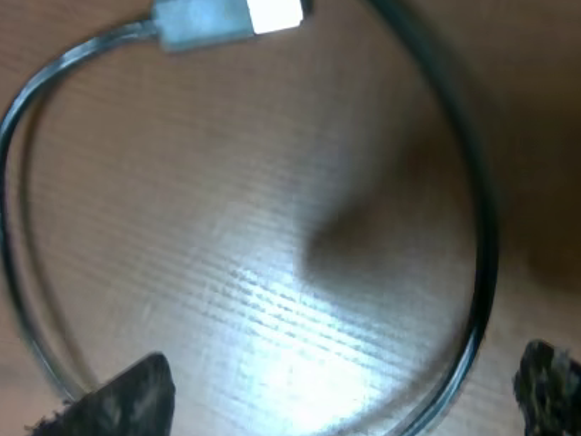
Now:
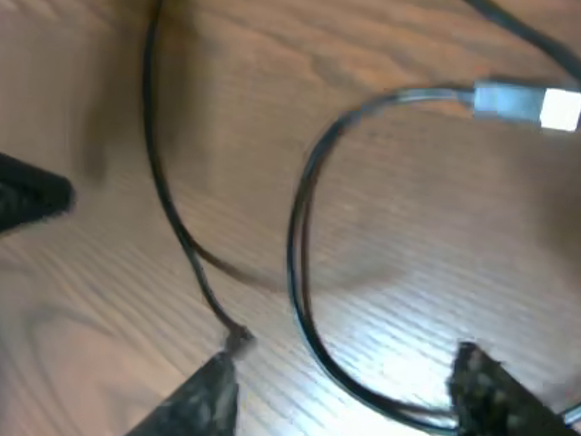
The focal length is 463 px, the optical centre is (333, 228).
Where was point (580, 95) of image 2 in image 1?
out of view
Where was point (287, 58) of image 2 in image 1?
out of view
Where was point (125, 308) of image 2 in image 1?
out of view
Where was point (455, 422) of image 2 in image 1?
on the gripper
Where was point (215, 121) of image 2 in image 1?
out of view
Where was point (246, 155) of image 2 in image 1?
out of view
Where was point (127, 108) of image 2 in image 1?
out of view
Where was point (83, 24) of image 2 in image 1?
out of view
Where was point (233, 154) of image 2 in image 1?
out of view
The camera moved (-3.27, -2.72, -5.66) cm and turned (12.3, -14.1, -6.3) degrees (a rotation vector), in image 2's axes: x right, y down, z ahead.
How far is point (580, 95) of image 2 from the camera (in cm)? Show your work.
In image 1: out of view, so can't triangulate
Estimated depth ≈ 17.1 cm
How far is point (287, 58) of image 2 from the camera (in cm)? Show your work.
In image 1: out of view, so can't triangulate
Estimated depth ≈ 23.7 cm
